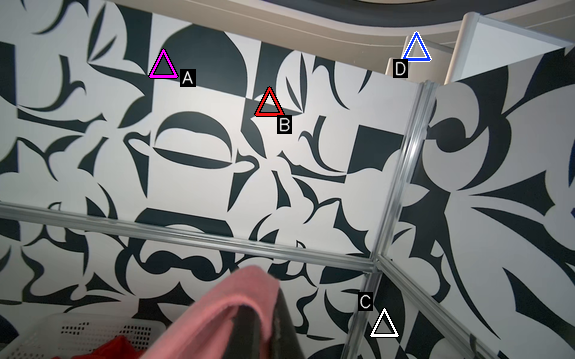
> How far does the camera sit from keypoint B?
roughly 53.4 centimeters
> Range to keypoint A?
roughly 50.5 centimeters
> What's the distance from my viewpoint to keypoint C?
roughly 57.0 centimeters
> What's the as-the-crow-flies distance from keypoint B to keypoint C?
roughly 66.2 centimeters
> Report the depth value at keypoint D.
roughly 78.2 centimeters
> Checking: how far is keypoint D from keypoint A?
roughly 89.8 centimeters
